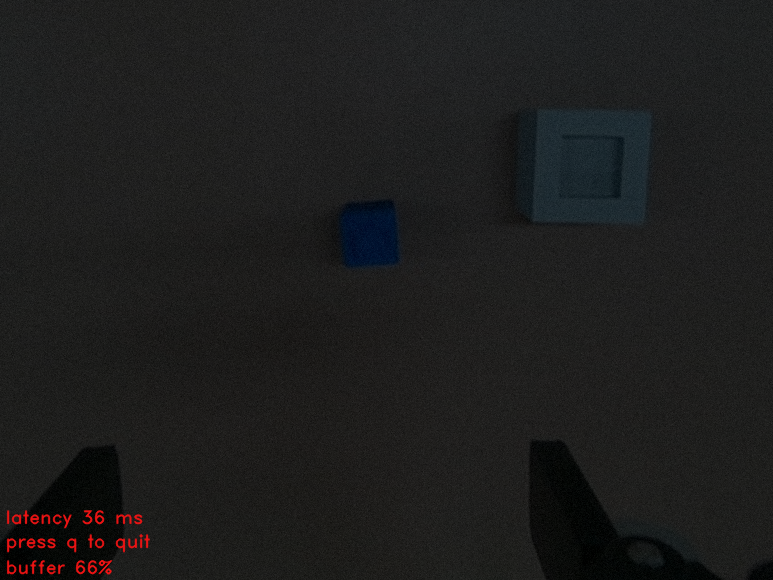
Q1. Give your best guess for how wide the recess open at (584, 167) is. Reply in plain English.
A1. roughly 4.9 centimetres

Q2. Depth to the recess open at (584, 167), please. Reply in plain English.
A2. That's 55.3 centimetres.

